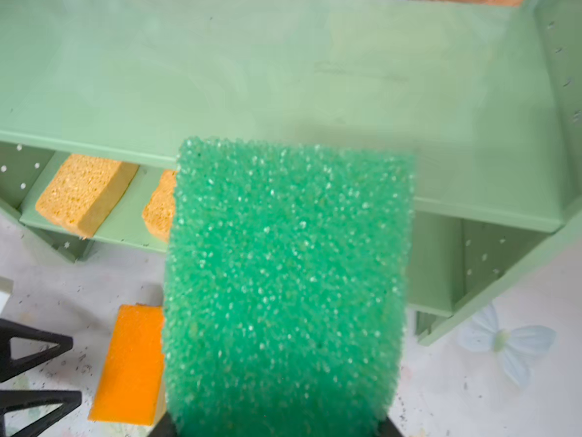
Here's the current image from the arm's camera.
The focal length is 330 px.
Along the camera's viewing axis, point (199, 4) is 30.4cm out.
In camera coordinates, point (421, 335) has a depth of 40.2cm.
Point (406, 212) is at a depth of 9.3cm.
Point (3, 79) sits 26.1cm from the camera.
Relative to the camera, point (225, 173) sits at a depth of 9.2cm.
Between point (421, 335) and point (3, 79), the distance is 47.7cm.
